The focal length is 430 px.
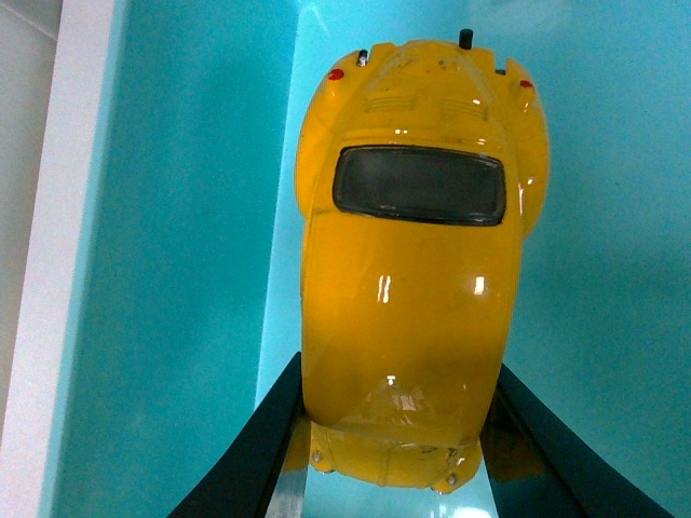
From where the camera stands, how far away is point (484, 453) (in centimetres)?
8.4

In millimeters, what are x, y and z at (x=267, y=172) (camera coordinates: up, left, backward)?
(43, 36, -201)

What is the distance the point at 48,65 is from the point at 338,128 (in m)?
0.310

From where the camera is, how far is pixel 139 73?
0.434 ft

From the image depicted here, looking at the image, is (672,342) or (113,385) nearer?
(113,385)

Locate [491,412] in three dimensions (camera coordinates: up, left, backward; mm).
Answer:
(-27, -27, -78)

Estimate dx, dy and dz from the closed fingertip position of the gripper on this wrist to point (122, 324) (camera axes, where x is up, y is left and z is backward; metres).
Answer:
(0.003, 0.078, -0.031)

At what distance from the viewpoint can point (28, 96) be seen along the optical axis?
0.277 m

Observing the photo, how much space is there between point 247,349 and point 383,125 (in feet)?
0.469

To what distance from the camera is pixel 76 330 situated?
0.119 meters

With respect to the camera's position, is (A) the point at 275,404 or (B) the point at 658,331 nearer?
(A) the point at 275,404

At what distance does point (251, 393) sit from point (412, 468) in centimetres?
12.4

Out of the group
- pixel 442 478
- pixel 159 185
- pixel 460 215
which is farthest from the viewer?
pixel 159 185

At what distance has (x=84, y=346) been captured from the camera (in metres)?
0.121

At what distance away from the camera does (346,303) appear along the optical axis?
7.0 centimetres

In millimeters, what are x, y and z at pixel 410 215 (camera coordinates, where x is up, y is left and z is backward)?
(8, -10, -69)

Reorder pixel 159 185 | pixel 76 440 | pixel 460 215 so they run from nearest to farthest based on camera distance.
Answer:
pixel 460 215 → pixel 76 440 → pixel 159 185

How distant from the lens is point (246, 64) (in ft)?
0.607

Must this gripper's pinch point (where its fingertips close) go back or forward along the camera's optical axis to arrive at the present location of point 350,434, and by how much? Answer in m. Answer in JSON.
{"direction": "back", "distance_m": 0.020}

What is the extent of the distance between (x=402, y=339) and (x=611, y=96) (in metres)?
0.172

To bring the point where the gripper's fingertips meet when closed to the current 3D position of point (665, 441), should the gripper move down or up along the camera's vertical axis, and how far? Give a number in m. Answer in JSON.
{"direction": "down", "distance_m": 0.045}

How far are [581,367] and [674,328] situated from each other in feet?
0.120

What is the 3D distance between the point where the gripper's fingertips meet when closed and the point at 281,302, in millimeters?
107

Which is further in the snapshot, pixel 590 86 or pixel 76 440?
pixel 590 86

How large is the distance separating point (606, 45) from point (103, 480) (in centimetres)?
25.0

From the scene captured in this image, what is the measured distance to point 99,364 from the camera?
0.414 feet

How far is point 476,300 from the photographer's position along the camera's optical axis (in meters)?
0.069
